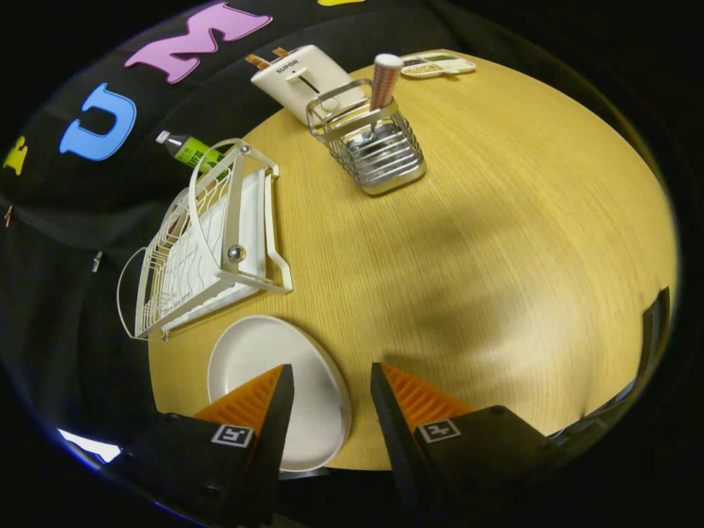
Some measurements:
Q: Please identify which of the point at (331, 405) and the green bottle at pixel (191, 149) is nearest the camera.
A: The point at (331, 405).
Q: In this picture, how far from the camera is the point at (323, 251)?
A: 24.9 cm.
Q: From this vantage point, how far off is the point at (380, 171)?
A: 19.8 cm.
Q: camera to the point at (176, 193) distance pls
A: 69.6 cm.
